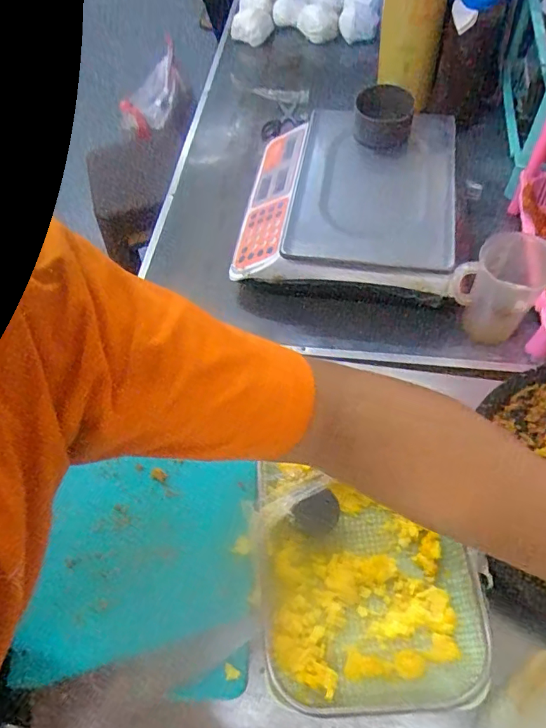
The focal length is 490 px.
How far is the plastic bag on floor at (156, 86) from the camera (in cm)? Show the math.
Edge pixels: (174, 52), (123, 123)
True size: about 25.9 cm
Size in pixels = sqrt((174 - 123)^2 + (123 - 52)^2) = 87 px
Distance from the camera = focal length * true size / size in pixels = 490 * 25.9 / 87 = 145.9 cm
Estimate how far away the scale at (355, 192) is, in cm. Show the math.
Edge pixels: (245, 209), (455, 209)
True size: about 32.2 cm
Size in pixels = 455 - 245 = 210 px
Distance from the camera = focal length * true size / size in pixels = 490 * 32.2 / 210 = 75.1 cm
